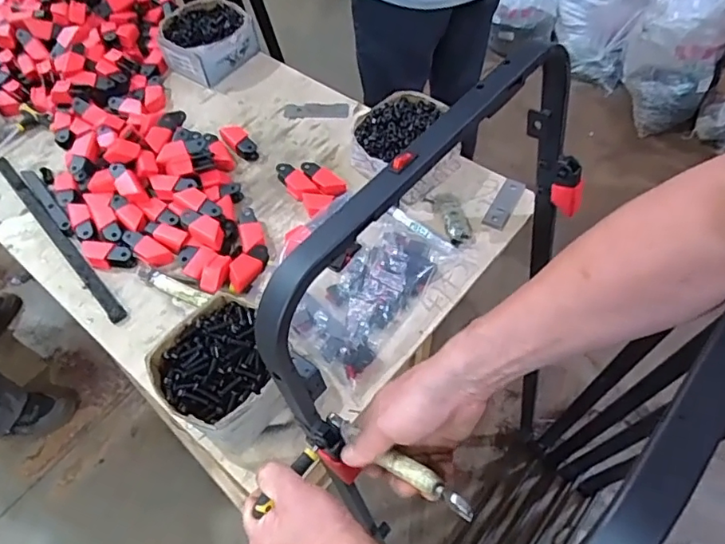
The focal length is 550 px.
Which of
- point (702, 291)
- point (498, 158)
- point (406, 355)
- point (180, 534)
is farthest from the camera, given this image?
point (498, 158)

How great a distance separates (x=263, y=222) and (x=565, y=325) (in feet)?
1.761

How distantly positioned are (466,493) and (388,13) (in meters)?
1.085

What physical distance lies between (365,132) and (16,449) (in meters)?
1.246

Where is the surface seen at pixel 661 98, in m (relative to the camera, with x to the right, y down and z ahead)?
(0.985, -0.572, 1.846)

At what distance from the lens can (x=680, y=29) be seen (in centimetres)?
175.4

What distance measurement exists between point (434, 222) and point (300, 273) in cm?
42.3

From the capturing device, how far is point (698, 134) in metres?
1.809

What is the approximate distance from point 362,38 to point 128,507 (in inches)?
47.39

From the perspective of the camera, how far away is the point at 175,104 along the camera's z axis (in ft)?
3.366

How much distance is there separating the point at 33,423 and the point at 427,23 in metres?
1.369

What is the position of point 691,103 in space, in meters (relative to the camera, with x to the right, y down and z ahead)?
(1.077, -0.552, 1.835)

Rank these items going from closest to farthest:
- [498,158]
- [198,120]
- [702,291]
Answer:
1. [702,291]
2. [198,120]
3. [498,158]

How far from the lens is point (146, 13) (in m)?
1.162

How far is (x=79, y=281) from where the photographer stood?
2.599ft

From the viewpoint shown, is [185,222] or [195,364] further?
[185,222]

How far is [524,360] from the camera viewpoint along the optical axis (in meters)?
0.441

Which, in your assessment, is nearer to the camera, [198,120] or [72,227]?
[72,227]

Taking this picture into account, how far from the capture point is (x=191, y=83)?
1047 mm

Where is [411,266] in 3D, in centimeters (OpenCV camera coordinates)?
(6.6, -0.8, 75.1)

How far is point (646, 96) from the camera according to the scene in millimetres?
1856

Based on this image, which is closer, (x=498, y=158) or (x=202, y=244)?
(x=202, y=244)

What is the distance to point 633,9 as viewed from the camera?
195.2 cm
